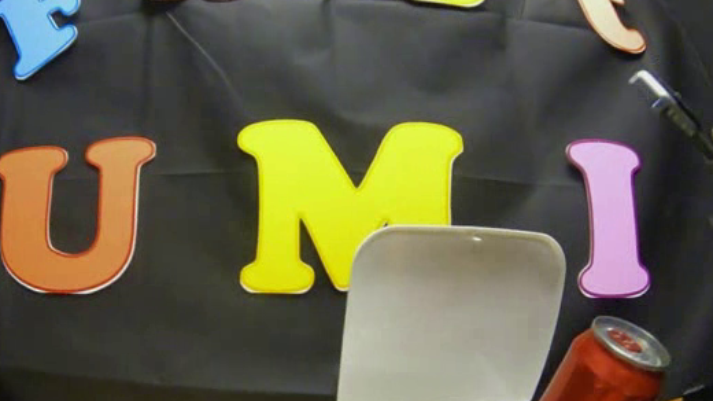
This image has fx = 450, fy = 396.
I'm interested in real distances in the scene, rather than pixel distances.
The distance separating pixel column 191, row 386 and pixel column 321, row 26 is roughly 68.3cm.
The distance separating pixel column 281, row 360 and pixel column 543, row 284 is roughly 40.2cm.
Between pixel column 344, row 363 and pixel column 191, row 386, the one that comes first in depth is pixel column 344, row 363.
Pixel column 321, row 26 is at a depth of 69.0cm.
